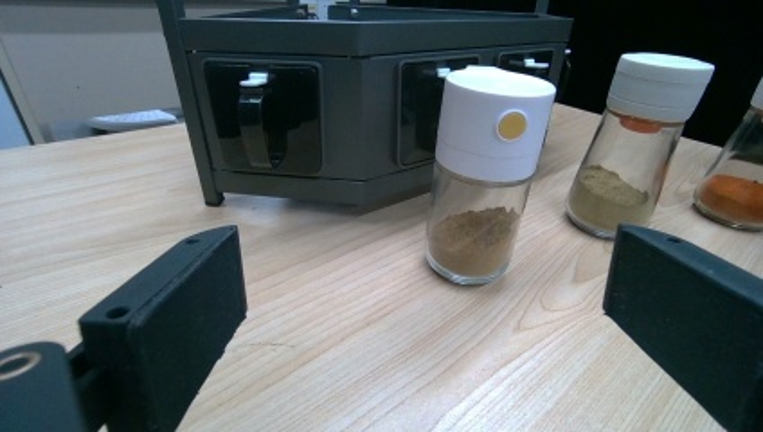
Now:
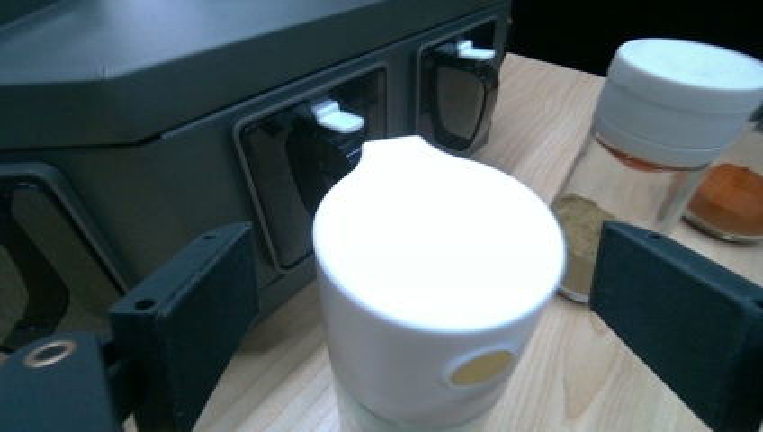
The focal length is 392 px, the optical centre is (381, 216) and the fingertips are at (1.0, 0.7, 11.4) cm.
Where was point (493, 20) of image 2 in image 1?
[551, 51]
